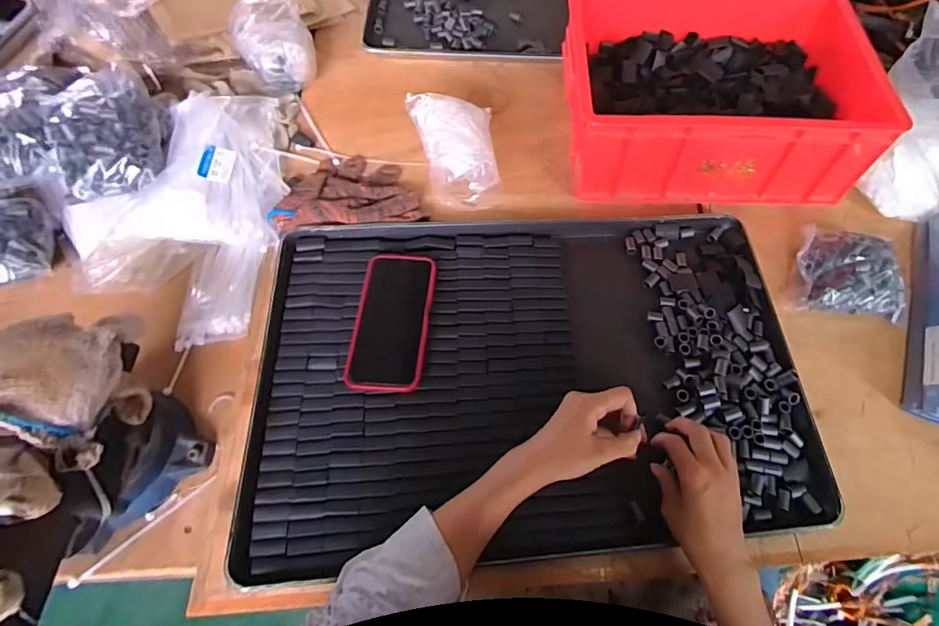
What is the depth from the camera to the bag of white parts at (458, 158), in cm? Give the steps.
Opposite edges: (452, 96), (452, 207)
Physical size across the view ≈ 15.4 cm
Apparent size = 207 - 96 = 111 px
Focal length ≈ 490 px
Distance from the camera = focal length × physical size / apparent size = 490 × 15.4 / 111 = 68.0 cm
